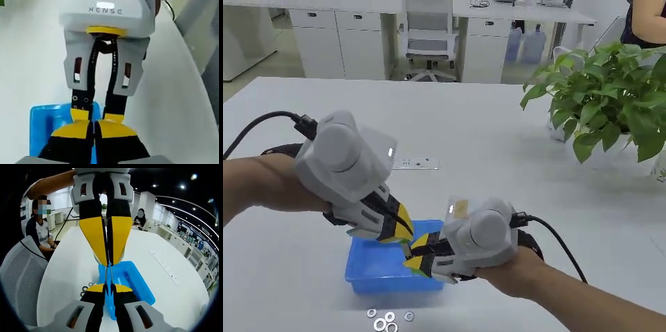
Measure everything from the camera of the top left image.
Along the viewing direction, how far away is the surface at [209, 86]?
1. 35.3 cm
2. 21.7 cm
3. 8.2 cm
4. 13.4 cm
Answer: 1. 35.3 cm
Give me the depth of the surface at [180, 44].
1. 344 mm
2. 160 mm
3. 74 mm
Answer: 1. 344 mm
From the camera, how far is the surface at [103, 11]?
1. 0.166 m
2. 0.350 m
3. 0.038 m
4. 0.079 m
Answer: 4. 0.079 m
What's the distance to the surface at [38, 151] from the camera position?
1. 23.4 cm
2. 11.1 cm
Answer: 1. 23.4 cm
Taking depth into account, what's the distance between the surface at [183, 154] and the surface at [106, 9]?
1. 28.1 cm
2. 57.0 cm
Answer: 1. 28.1 cm
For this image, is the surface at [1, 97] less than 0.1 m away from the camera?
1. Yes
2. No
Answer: 2. No
